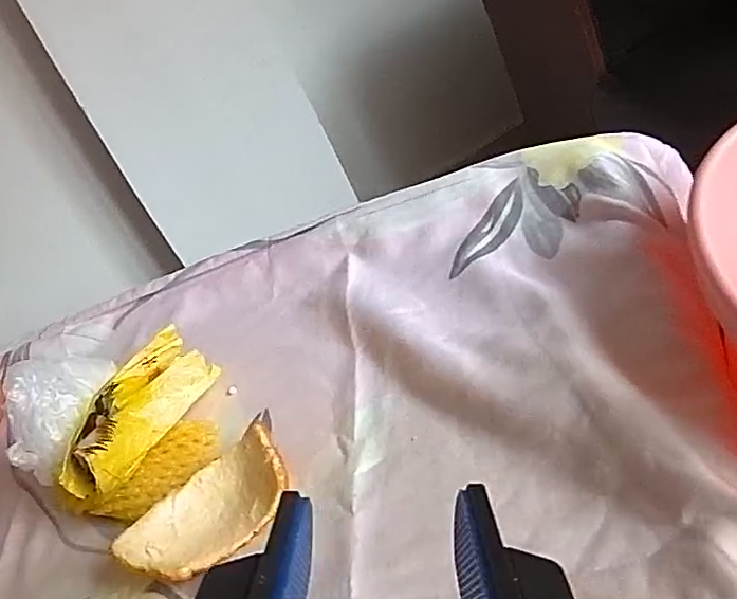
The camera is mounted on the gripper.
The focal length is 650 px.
Prompt: point <154, 541> vs point <585, 492>, which is further away
A. point <585, 492> B. point <154, 541>
Response: B. point <154, 541>

Prompt: What's the distance between point <154, 541> and point <572, 477>?
A. 4.2 inches B. 2.8 inches C. 6.2 inches
Response: C. 6.2 inches

Prompt: What distance separates point <624, 90> from the camera?
A. 59.7 inches B. 27.3 inches C. 130.4 inches D. 12.5 inches
Response: B. 27.3 inches

Prompt: Tell me the distance between the camera and point <213, 493>.
A. 15.5 inches B. 24.5 inches C. 9.8 inches D. 38.8 inches
Response: C. 9.8 inches

Prompt: What's the z-distance of point <136, 219> from the camera?
A. 37.9 inches B. 140.6 inches C. 73.0 inches
Response: A. 37.9 inches

Prompt: Which sits further from the lens, point <572, 477> or point <593, 84>?
A. point <593, 84> B. point <572, 477>
Response: A. point <593, 84>

